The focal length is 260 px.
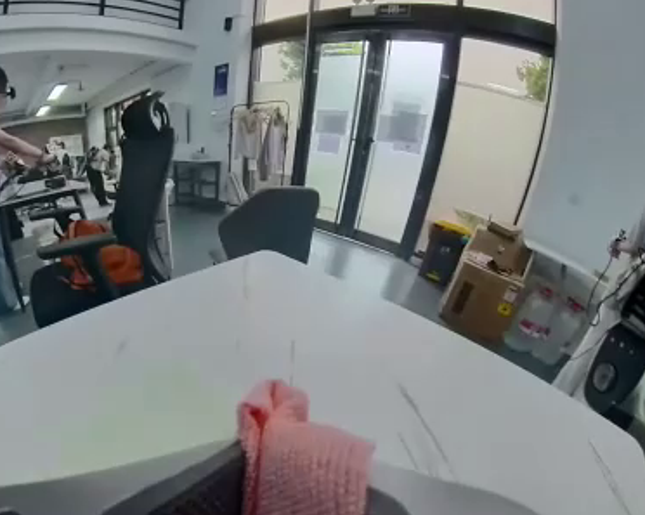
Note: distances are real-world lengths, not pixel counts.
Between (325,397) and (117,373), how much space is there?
193mm

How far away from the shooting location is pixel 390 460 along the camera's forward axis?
0.544ft

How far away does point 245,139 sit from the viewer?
11.201ft

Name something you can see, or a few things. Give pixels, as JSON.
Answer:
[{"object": "pink cloth", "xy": [290, 512]}]

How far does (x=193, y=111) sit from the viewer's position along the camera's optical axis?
3764 millimetres

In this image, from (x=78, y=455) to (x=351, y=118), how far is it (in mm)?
3546

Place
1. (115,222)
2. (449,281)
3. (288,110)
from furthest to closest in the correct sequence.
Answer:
1. (288,110)
2. (449,281)
3. (115,222)

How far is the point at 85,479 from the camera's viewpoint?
85mm

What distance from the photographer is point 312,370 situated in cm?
23.9

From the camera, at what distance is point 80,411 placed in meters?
0.126

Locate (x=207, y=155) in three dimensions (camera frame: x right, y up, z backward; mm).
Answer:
(-1727, 1678, -3845)

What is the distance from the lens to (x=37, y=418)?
0.102 m

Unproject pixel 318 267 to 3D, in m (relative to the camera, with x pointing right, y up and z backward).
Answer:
(-0.040, -0.101, -2.618)

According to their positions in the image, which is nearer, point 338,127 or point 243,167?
point 338,127

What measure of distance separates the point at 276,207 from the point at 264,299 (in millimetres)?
677

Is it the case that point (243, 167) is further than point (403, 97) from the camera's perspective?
Yes

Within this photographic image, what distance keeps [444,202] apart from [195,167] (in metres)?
3.491

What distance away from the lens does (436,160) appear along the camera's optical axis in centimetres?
278.5
